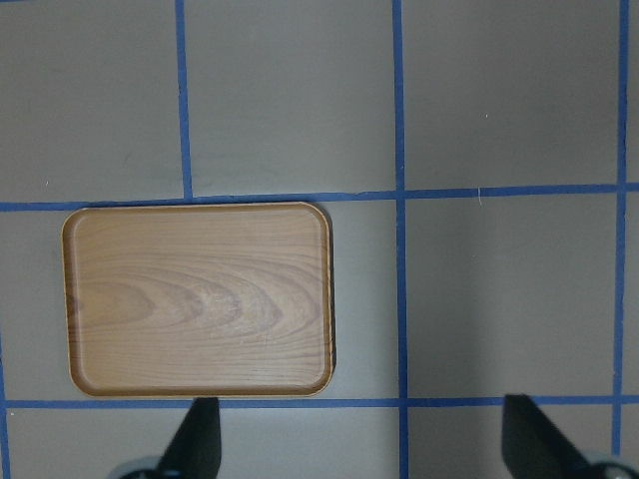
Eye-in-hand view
> Could you check if pixel (25, 133) is closer to the camera than 80 centimetres? Return JSON.
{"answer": true}
> Could you check if pixel (281, 110) is closer to the camera than 20 centimetres? Return JSON.
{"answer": false}
> Could you check if pixel (389, 198) is closer to the camera than 25 centimetres? Return JSON.
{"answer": false}
> Could you check if pixel (90, 150) is closer to the camera than 40 centimetres? Return JSON.
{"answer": false}
> Could you check if pixel (12, 453) is closer to the camera than 30 centimetres? Return JSON.
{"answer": false}
> Could you check if pixel (110, 285) is closer to the camera than 85 centimetres? Return JSON.
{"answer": true}
> What's the camera depth reading for pixel (295, 150) (cm)? No need to be exact. Return JSON.
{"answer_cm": 52}
